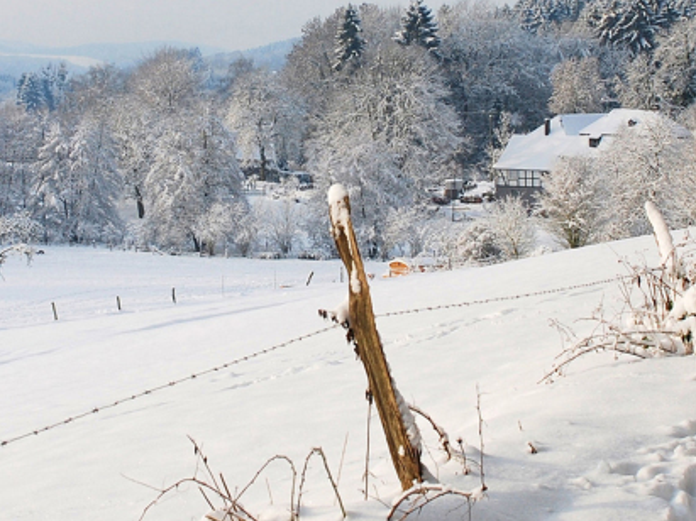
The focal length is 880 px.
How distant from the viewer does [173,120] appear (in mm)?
52299

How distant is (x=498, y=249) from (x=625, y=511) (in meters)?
36.5

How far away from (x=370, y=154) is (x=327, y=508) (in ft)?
145

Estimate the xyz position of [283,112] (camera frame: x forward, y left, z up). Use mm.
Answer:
(69866, 5259, 11962)

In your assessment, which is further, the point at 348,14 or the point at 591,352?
the point at 348,14

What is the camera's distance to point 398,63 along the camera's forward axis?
6178 cm

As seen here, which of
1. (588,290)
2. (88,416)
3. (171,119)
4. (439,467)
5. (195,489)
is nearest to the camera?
(439,467)

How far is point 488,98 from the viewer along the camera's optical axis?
79.2 m

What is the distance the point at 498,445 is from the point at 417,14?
234 ft

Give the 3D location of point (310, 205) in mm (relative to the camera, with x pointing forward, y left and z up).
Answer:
(48944, 2154, 3114)

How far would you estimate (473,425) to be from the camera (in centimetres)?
525

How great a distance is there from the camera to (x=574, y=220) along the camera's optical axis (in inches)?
1620

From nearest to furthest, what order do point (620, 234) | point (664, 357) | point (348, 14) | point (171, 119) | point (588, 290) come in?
point (664, 357) → point (588, 290) → point (620, 234) → point (171, 119) → point (348, 14)

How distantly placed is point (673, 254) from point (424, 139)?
5194 cm

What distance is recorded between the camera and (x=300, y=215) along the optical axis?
49841 mm

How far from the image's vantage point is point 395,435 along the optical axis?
3.82 meters

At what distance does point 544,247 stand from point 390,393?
3783 cm

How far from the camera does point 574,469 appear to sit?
14.2 feet

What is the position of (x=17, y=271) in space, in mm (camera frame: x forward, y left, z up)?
(39398, 15197, -501)

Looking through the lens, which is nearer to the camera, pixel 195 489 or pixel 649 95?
pixel 195 489

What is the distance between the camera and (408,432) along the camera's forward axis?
383 cm

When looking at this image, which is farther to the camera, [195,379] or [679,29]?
[679,29]

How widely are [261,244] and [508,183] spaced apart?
23166 mm
